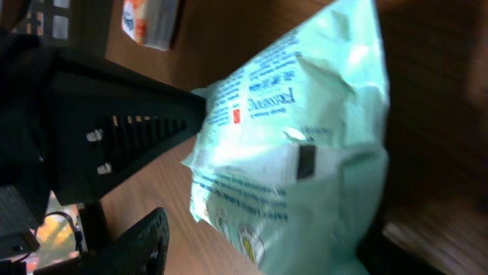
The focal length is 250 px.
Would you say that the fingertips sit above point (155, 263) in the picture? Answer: Yes.
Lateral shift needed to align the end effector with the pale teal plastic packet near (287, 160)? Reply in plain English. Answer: My estimate is 1.5cm right.
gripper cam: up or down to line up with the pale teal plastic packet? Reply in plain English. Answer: Looks like up.
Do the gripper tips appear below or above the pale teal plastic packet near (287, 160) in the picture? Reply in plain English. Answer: In the picture, the gripper tips are below the pale teal plastic packet near (287, 160).
